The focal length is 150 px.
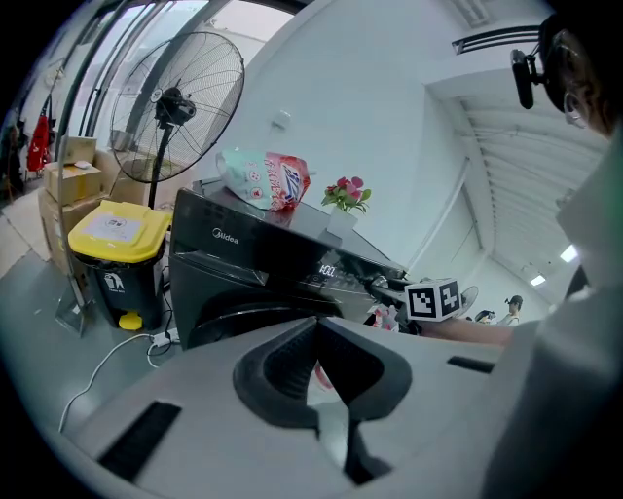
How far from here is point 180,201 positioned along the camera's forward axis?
183 mm

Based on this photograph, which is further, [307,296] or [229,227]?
[307,296]

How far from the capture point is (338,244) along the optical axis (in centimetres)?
32.3

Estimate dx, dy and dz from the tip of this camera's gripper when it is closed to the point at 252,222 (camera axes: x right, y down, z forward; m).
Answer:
(-0.108, -0.094, 0.118)

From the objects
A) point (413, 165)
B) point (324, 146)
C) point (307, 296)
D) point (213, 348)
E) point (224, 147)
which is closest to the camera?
point (213, 348)

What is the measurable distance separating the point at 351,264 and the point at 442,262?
318.1 cm

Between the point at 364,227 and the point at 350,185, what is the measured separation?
97.8 cm

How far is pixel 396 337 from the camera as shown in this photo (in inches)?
2.75

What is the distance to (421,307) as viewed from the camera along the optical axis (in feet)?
0.693

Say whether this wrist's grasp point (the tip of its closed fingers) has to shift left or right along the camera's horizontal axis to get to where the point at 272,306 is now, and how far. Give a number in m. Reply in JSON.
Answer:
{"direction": "left", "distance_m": 0.092}

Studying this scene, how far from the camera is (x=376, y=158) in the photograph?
98.1 centimetres

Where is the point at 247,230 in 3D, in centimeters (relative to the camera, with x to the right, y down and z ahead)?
(-10.9, -2.8, 23.1)

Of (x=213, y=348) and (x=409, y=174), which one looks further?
(x=409, y=174)

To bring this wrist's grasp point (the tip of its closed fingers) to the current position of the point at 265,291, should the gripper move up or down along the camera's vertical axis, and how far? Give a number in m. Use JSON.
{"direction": "down", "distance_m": 0.039}

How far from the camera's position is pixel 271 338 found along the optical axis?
74 mm

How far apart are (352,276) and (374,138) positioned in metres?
1.101

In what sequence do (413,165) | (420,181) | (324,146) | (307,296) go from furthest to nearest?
(420,181), (413,165), (324,146), (307,296)

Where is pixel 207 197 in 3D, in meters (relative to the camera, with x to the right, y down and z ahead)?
(-0.170, -0.080, 0.200)

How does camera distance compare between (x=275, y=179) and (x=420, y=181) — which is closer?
(x=275, y=179)

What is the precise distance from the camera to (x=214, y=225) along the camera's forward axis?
214 millimetres

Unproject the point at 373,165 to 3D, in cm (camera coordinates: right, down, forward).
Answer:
(45.8, -63.2, 100.3)

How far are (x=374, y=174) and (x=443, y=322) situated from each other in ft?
3.712

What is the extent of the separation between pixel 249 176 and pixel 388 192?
124.2 centimetres

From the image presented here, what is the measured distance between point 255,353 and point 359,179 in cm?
39.1

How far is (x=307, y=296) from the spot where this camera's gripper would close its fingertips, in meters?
0.222

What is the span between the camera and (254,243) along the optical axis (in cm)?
24.3

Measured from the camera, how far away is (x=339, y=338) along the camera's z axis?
0.081 m
